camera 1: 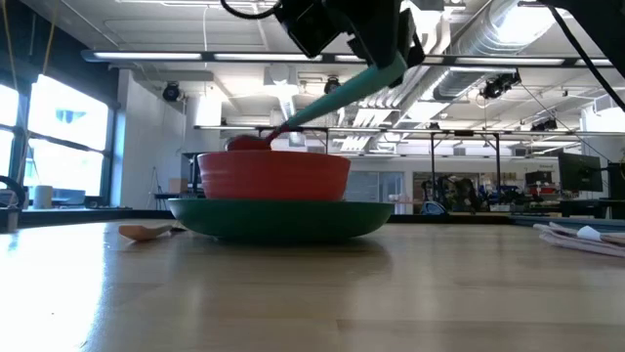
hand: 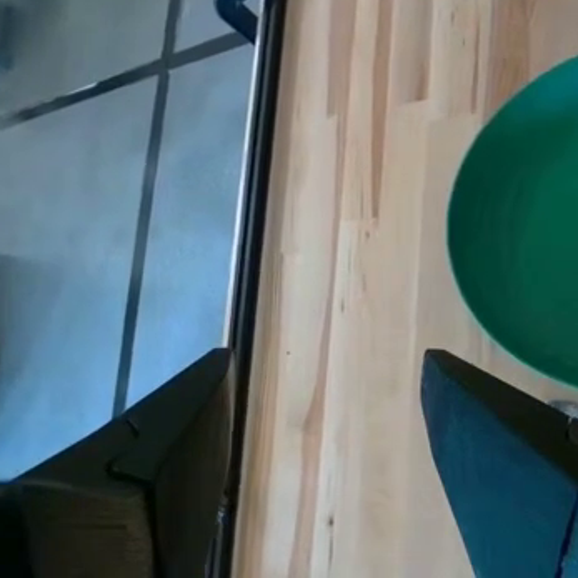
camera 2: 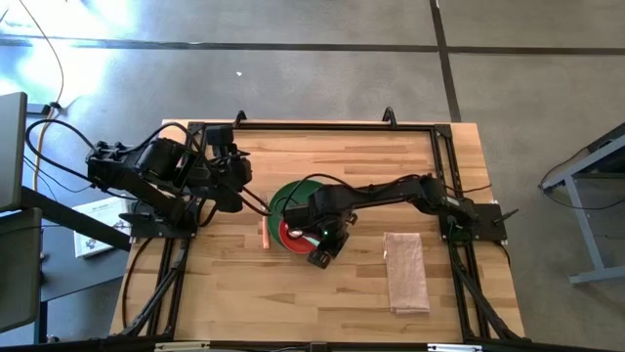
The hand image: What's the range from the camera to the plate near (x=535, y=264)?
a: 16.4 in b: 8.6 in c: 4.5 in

a

